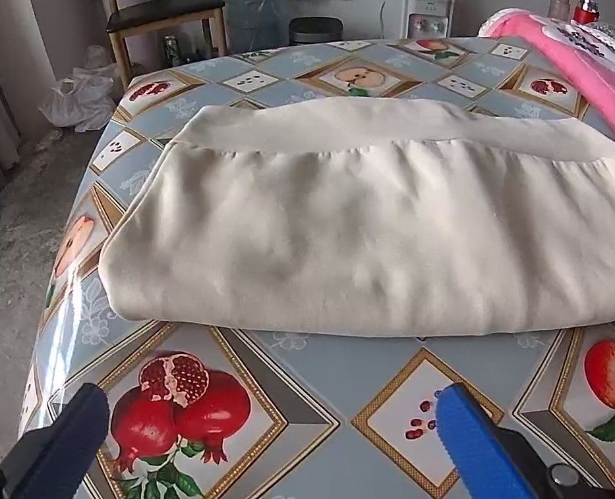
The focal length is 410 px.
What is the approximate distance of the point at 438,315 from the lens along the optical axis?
0.232m

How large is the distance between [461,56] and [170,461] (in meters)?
0.700

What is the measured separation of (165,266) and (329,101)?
22.5cm

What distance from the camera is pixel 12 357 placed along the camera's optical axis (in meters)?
0.747

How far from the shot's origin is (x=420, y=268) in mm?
245

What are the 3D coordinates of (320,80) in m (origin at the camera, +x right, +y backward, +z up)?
(0.021, -0.518, 0.229)

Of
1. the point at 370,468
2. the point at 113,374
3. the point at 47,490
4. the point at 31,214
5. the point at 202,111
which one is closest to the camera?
the point at 47,490

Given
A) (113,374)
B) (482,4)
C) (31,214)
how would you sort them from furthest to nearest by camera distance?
(482,4)
(31,214)
(113,374)

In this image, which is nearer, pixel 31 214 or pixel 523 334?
pixel 523 334

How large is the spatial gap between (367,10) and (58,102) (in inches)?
59.94

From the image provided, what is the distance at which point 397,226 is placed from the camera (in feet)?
0.867

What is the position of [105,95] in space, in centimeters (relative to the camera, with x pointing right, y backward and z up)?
(-79.1, -140.1, 63.4)

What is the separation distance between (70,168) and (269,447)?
4.542ft

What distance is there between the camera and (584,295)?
0.752 feet

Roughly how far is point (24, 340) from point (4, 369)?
9.1 centimetres

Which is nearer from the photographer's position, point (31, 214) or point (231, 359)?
point (231, 359)

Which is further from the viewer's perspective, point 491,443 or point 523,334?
point 523,334

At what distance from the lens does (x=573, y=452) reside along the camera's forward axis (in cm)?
18.7

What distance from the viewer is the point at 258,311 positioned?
23.8cm

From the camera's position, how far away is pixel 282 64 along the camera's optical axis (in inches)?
22.23

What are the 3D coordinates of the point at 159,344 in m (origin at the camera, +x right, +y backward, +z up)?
(-0.095, -0.246, -0.061)

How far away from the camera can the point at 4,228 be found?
1.049m

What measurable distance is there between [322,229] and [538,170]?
0.653 ft
